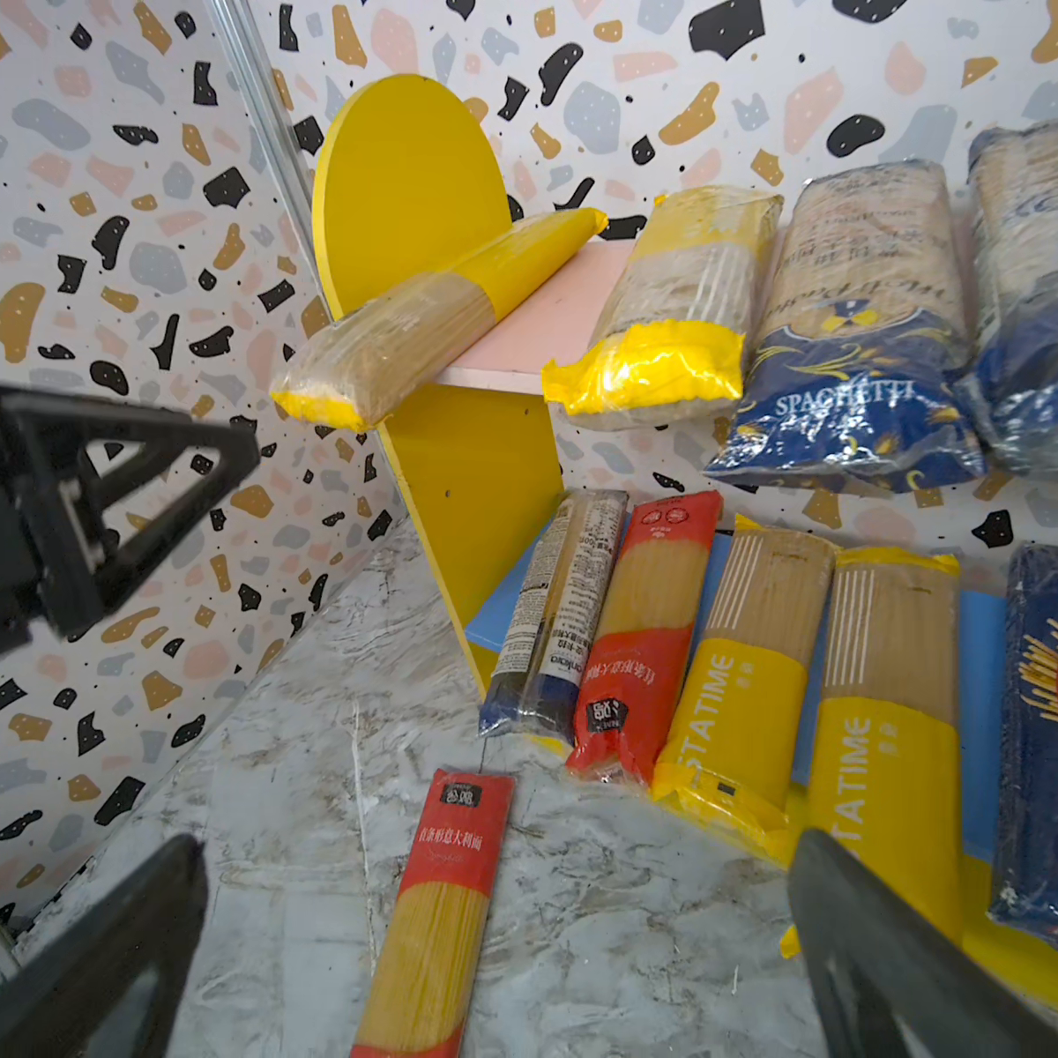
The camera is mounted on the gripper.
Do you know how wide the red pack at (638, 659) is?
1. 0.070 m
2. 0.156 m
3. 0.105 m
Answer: 1
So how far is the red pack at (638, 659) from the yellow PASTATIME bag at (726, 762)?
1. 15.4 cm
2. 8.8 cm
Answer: 2
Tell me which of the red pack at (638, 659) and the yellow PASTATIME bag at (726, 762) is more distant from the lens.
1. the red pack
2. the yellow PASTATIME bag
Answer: 1
